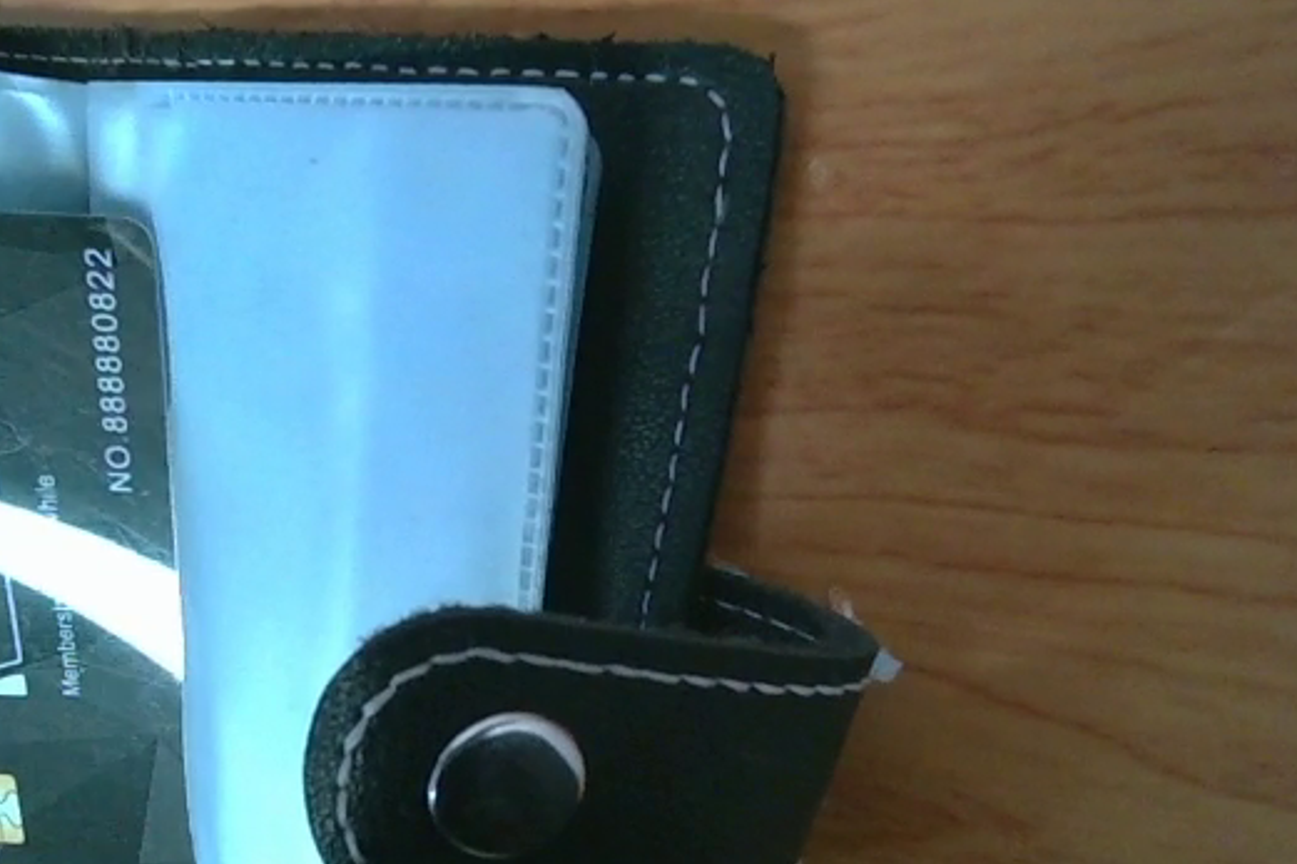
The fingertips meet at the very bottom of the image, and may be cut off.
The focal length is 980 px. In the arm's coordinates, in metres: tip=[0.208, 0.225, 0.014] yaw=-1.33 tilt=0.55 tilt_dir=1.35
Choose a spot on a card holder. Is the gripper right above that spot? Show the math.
Card holder: at (680, 118)
Spot straight below the gripper: (575, 835)
Error right in the picture ≈ 0.012 m
Error up in the picture ≈ 0.068 m
Picture right, in the arm's axes = (cos(yaw), sin(yaw)) = (cos(-1.33), sin(-1.33)) = (0.238, -0.971)
Picture up, in the arm's axes = (-sin(yaw), cos(yaw)) = (0.971, 0.238)
Move = error right · picture right + error up · picture up = 0.012 · (0.238, -0.971) + 0.068 · (0.971, 0.238) = (0.069, 0.005) m
Goal = tip + move = (0.208, 0.225) + (0.069, 0.005) = (0.277, 0.230) m
Length of the move = √(0.069² + 0.005²) = 0.069 m
Lined up (within 0.02 m)? 0.069 ≥ 0.02, so no
